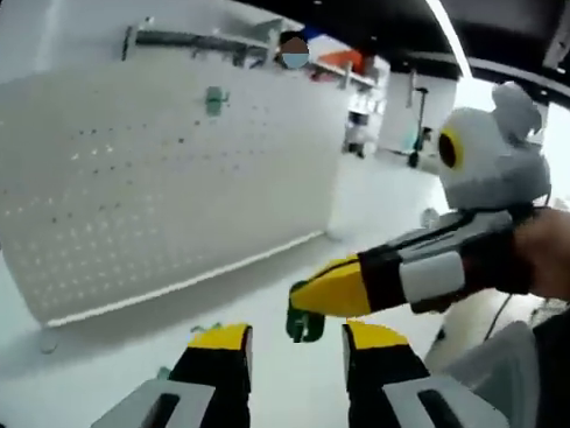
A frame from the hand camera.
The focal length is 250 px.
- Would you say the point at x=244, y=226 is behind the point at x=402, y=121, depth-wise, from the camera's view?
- No
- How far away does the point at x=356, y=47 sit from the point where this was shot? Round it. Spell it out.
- One hundred forty-nine inches
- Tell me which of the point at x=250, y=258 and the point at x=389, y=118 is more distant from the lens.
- The point at x=389, y=118
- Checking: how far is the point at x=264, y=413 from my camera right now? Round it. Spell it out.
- Nine inches
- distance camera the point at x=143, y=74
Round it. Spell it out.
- Ten inches
